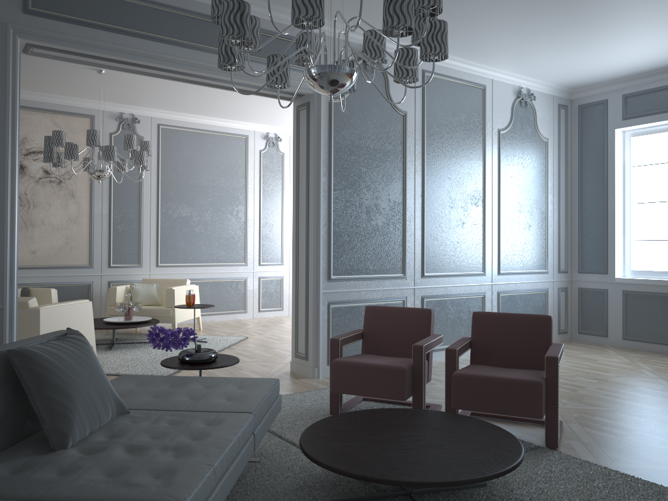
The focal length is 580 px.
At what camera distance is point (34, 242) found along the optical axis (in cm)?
659

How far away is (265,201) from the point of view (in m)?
8.31

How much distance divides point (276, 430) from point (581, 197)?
4629mm

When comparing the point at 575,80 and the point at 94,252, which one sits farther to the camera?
the point at 94,252

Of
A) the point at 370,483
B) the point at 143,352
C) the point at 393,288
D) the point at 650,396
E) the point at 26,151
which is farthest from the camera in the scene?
the point at 26,151

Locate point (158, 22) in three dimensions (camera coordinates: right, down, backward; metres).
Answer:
(-1.14, -1.41, -3.75)

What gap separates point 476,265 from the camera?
5502 millimetres

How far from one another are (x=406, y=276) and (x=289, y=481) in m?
2.73

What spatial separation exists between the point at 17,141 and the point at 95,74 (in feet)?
9.36

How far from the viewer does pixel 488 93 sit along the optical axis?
562 centimetres

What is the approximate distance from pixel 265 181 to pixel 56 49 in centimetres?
491

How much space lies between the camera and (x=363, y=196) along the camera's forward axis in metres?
4.72

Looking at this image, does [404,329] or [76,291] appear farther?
[76,291]

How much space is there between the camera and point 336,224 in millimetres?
4560

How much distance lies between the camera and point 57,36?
3.40m

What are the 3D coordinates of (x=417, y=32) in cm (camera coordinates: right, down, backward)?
(37, -91, -254)

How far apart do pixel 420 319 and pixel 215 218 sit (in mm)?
4845

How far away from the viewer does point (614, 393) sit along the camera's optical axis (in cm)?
404

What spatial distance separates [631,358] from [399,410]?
11.7 feet

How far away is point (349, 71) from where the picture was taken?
93.8 inches

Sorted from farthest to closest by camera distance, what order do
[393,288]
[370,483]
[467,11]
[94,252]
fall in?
[94,252], [393,288], [467,11], [370,483]

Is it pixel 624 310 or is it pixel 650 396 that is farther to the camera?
pixel 624 310

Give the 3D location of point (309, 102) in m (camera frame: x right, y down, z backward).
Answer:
(-0.19, -1.07, -4.51)
